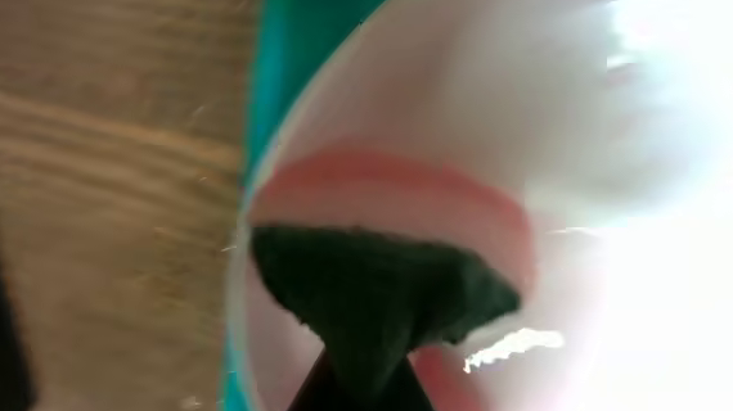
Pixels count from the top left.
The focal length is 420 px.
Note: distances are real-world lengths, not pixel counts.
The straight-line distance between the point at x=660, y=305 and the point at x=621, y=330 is 1.2 cm.
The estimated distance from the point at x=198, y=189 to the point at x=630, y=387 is 13.3 cm.
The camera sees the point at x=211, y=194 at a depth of 11.7 cm.
